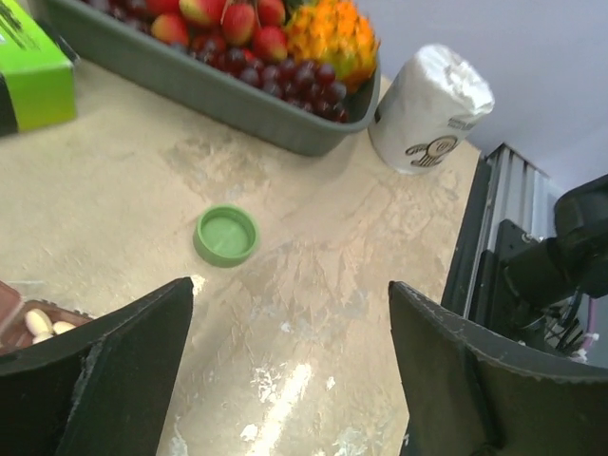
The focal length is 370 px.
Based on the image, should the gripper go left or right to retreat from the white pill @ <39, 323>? right
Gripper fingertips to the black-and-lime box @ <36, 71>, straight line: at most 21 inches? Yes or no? Yes.
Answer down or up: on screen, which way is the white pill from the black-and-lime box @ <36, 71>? down
